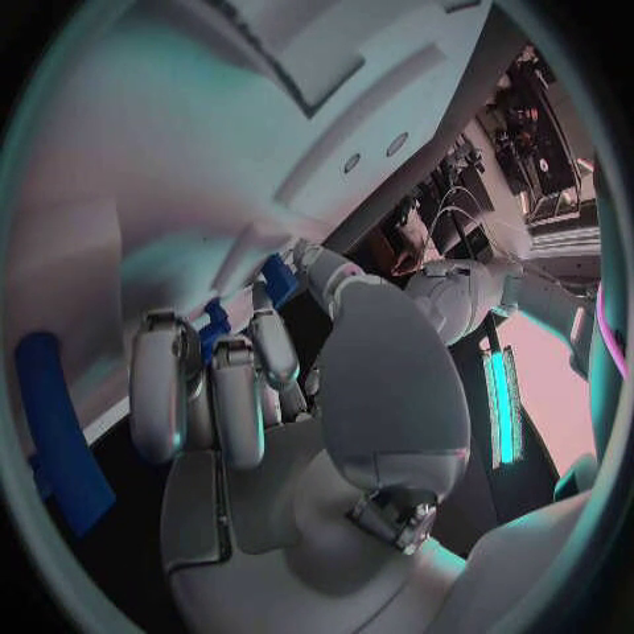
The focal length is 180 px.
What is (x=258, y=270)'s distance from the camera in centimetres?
13.6

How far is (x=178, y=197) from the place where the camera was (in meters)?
0.043

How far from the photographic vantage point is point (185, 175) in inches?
1.54

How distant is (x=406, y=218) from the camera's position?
1.119 meters

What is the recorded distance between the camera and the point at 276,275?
124 mm

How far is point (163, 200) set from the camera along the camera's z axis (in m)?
0.039

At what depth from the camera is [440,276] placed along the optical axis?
0.682 feet

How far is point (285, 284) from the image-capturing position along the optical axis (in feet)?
0.396

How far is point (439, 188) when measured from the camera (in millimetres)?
482
